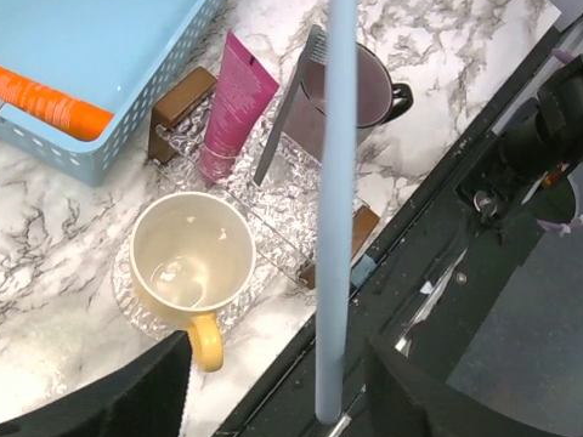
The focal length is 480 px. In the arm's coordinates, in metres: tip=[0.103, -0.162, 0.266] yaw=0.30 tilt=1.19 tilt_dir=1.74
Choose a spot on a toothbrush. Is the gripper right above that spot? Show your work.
Toothbrush: at (335, 198)
Going straight down, the gripper lands at: (186, 394)
Error right in the picture ≈ 0.003 m
Error up in the picture ≈ 0.029 m
Picture right, in the arm's axes = (cos(yaw), sin(yaw)) = (cos(0.30), sin(0.30)) = (0.955, 0.296)
Picture up, in the arm's axes = (-sin(yaw), cos(yaw)) = (-0.296, 0.955)
Move = error right × picture right + error up × picture up = 0.003 × (0.955, 0.296) + 0.029 × (-0.296, 0.955) = (-0.006, 0.029) m
Target = tip + move = (0.103, -0.162) + (-0.006, 0.029) = (0.097, -0.133) m
Distance to move = √((-0.006)² + 0.029²) = 0.030 m
Lined up (within 0.02 m)? 0.030 ≥ 0.02, so no
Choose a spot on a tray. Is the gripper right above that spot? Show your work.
Tray: at (108, 45)
Going straight down, the gripper lands at: (186, 394)
Error right in the picture ≈ -0.092 m
Error up in the picture ≈ 0.310 m
Picture right, in the arm's axes = (cos(yaw), sin(yaw)) = (cos(0.30), sin(0.30)) = (0.955, 0.296)
Picture up, in the arm's axes = (-sin(yaw), cos(yaw)) = (-0.296, 0.955)
Move = error right × picture right + error up × picture up = -0.092 × (0.955, 0.296) + 0.310 × (-0.296, 0.955) = (-0.180, 0.269) m
Target = tip + move = (0.103, -0.162) + (-0.180, 0.269) = (-0.077, 0.107) m
Distance to move = √((-0.180)² + 0.269²) = 0.324 m
Lined up (within 0.02 m)? 0.324 ≥ 0.02, so no
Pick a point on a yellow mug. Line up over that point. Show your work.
Yellow mug: at (192, 247)
Going straight down, the gripper lands at: (186, 394)
Error right in the picture ≈ -0.007 m
Error up in the picture ≈ 0.114 m
Picture right, in the arm's axes = (cos(yaw), sin(yaw)) = (cos(0.30), sin(0.30)) = (0.955, 0.296)
Picture up, in the arm's axes = (-sin(yaw), cos(yaw)) = (-0.296, 0.955)
Move = error right × picture right + error up × picture up = -0.007 × (0.955, 0.296) + 0.114 × (-0.296, 0.955) = (-0.040, 0.107) m
Target = tip + move = (0.103, -0.162) + (-0.040, 0.107) = (0.063, -0.055) m
Distance to move = √((-0.040)² + 0.107²) = 0.114 m
Lined up before moving (within 0.02 m)? 0.114 ≥ 0.02, so no
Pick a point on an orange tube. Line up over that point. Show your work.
Orange tube: at (81, 119)
Going straight down, the gripper lands at: (186, 394)
Error right in the picture ≈ -0.101 m
Error up in the picture ≈ 0.212 m
Picture right, in the arm's axes = (cos(yaw), sin(yaw)) = (cos(0.30), sin(0.30)) = (0.955, 0.296)
Picture up, in the arm's axes = (-sin(yaw), cos(yaw)) = (-0.296, 0.955)
Move = error right × picture right + error up × picture up = -0.101 × (0.955, 0.296) + 0.212 × (-0.296, 0.955) = (-0.159, 0.173) m
Target = tip + move = (0.103, -0.162) + (-0.159, 0.173) = (-0.056, 0.011) m
Distance to move = √((-0.159)² + 0.173²) = 0.235 m
Lined up before moving (within 0.02 m)? 0.235 ≥ 0.02, so no
